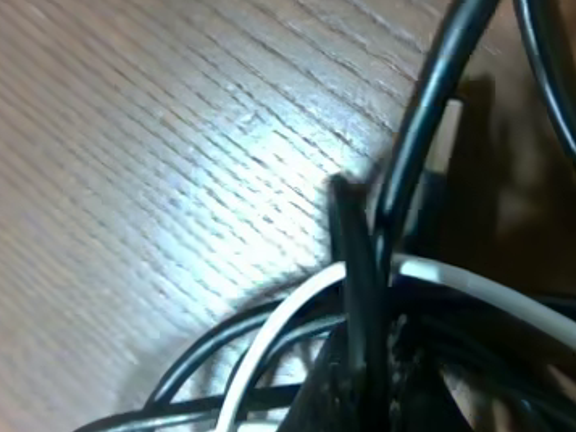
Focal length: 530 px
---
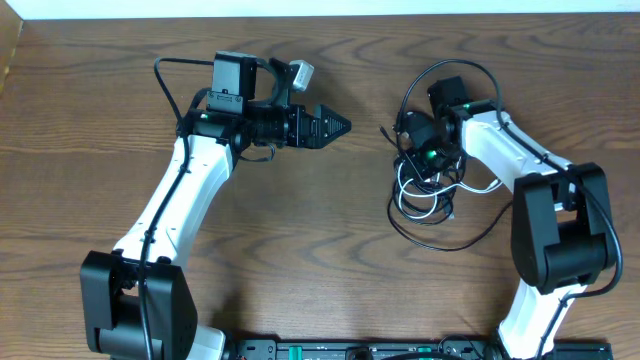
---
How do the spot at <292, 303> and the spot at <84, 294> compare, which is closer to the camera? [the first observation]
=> spot at <292, 303>
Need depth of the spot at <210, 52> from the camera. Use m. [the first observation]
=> 0.111
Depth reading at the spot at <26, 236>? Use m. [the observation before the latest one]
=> 0.152
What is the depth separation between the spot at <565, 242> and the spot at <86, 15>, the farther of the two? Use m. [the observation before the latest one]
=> 0.031
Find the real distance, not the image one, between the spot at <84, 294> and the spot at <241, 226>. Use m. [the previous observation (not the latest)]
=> 0.055
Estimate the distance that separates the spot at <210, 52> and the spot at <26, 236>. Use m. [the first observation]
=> 0.078
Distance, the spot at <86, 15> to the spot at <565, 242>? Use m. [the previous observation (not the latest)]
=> 0.113
